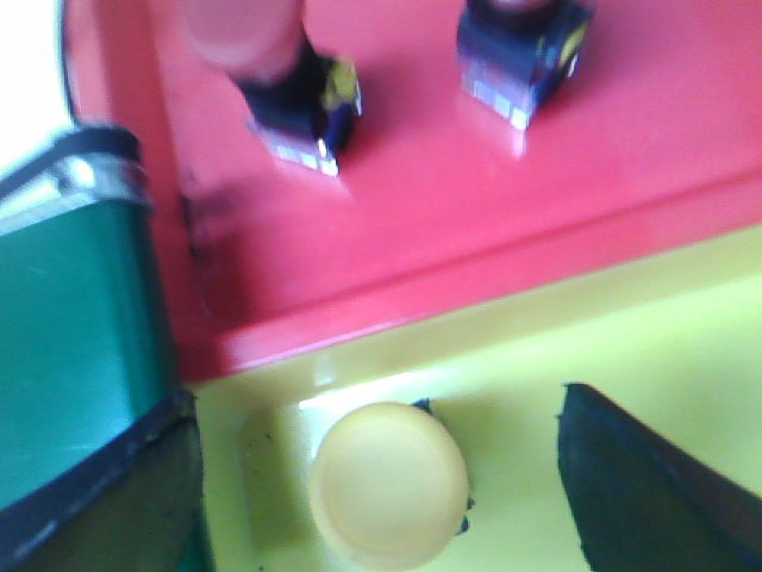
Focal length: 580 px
<question>Tell me the along-axis distance from the gripper's tips to the yellow tray located at 660,330. Answer in meters. Roughly is fine.</question>
<answer>0.09</answer>
<question>Distance between end-effector fingertips and the yellow button? Answer in meters. Roughly is fine.</question>
<answer>0.03</answer>
<question>Is the tool tip left of the yellow tray located at 660,330? Write 1 for yes and 0 for no.</question>
<answer>1</answer>
<question>Is the red plastic tray located at 287,261 still farther away than 0.24 meters along the line the tool tip is pointing? Write 1 for yes and 0 for no.</question>
<answer>0</answer>
<question>lateral delta fingertips to the red plastic tray located at 287,261
Answer in meters. Roughly is fine. Positive means left.</question>
<answer>0.04</answer>
